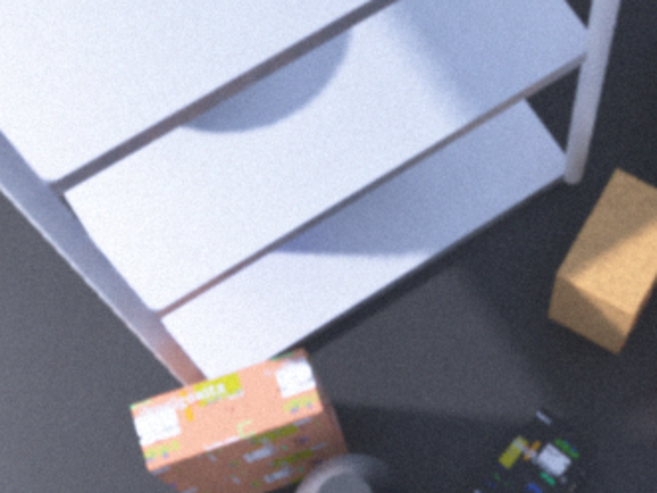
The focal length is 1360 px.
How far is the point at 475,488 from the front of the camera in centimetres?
87.0

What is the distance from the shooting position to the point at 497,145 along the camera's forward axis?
3.045 ft

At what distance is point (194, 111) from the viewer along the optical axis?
0.558 metres

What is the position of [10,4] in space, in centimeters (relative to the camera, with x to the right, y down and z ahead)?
(-12.6, -9.7, 57.0)

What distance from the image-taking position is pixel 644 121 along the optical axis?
938 millimetres

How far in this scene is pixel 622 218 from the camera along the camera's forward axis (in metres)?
0.814

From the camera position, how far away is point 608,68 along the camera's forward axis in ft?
3.127

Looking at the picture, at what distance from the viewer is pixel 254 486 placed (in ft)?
2.796

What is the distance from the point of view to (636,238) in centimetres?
80.9

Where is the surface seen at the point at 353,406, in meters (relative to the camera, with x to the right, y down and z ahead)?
(0.017, 0.105, 0.895)

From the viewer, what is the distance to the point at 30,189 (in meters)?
0.525

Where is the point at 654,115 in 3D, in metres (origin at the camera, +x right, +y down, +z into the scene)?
(0.229, -0.092, 0.938)
